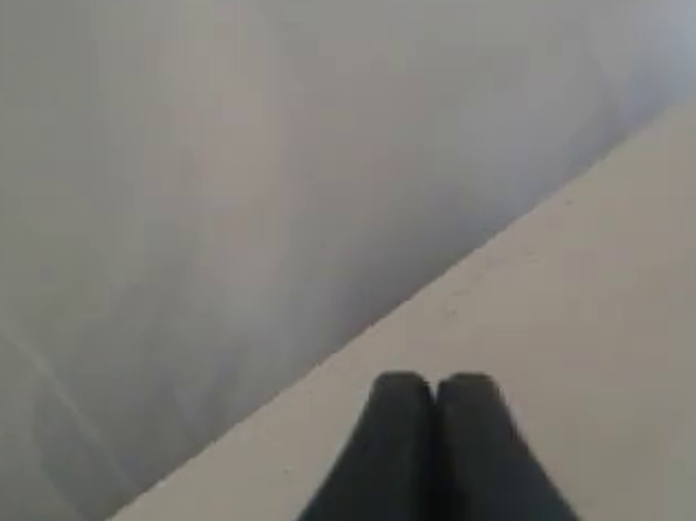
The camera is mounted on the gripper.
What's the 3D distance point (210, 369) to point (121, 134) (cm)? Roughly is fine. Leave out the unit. 16
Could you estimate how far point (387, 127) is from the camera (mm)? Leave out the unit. 673
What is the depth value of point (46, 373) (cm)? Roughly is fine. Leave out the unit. 62
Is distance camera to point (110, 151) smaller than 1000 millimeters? Yes.
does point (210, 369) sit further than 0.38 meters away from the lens Yes.
